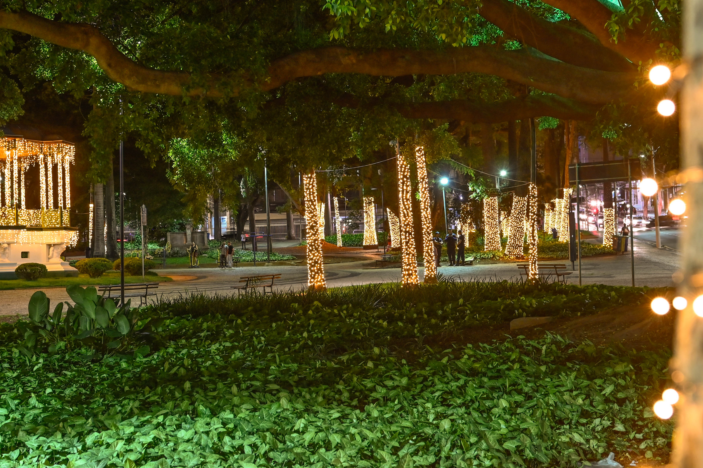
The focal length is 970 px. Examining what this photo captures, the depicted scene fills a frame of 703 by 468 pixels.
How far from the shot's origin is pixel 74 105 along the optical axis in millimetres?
43743

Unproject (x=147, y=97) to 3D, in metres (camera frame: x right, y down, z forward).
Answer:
(-3.50, -2.33, 16.44)

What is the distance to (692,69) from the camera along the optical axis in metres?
1.83

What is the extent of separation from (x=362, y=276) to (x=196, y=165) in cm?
792

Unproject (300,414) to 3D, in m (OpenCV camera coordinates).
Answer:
(-0.44, 1.55, 8.41)

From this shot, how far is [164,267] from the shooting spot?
4820 cm

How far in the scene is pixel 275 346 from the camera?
13.2 metres

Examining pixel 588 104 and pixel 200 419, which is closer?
pixel 200 419

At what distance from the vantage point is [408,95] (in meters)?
19.9

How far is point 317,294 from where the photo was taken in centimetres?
1963

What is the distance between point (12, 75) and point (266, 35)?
15705mm

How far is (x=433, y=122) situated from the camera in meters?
23.1

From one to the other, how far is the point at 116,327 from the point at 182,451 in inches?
274

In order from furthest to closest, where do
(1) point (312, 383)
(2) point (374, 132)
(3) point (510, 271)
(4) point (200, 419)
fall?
(3) point (510, 271)
(2) point (374, 132)
(1) point (312, 383)
(4) point (200, 419)

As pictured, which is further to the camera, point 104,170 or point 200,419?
point 104,170

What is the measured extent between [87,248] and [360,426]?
5217 centimetres

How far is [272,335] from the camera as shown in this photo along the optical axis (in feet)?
47.2

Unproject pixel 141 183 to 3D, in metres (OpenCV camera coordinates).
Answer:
(-13.57, -3.28, 62.13)

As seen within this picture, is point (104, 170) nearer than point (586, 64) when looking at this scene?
No

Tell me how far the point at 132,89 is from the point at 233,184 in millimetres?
27338

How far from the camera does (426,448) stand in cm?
707

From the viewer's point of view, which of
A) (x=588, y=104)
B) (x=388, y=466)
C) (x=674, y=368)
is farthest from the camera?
(x=588, y=104)

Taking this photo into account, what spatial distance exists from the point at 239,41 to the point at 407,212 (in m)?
12.2
